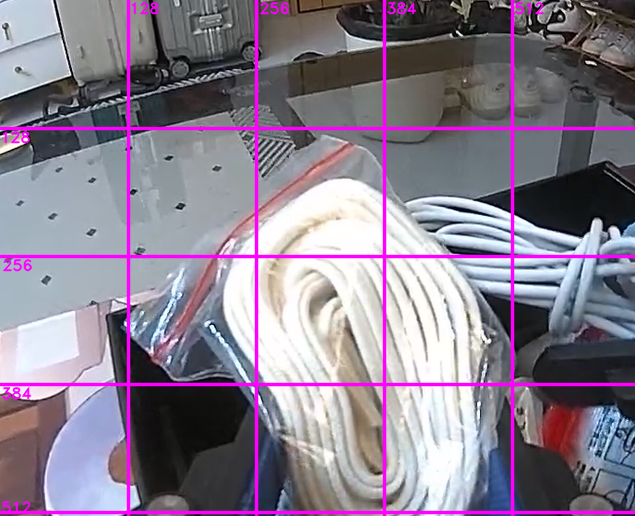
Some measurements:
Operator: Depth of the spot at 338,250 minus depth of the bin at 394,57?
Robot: -15.5 inches
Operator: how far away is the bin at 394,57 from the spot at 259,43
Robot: 55.9 inches
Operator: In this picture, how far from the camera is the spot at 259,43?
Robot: 71.4 inches
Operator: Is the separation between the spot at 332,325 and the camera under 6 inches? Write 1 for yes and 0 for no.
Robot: 1
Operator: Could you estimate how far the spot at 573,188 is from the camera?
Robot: 7.1 inches
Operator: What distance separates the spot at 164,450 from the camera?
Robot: 5.2 inches
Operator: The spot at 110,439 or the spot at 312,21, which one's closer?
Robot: the spot at 110,439
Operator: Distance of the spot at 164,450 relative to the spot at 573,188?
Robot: 6.0 inches
